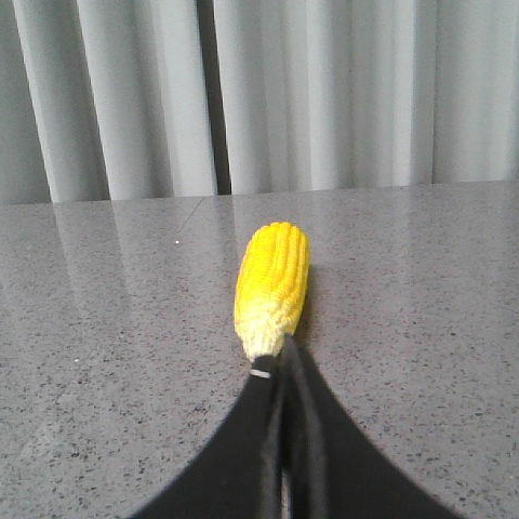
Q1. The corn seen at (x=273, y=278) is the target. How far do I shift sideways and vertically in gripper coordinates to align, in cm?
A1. Move the gripper 0.6 cm left and 6.8 cm down.

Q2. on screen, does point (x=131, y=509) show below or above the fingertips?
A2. Point (x=131, y=509) appears below the fingertips in the picture.

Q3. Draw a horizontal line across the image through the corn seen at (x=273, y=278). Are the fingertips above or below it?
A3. In the image, the fingertips are below the corn seen at (x=273, y=278).

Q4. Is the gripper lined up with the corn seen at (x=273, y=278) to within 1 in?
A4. No.

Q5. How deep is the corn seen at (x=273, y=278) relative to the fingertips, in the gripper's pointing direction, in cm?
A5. Roughly 21.4 cm ahead of the tips.

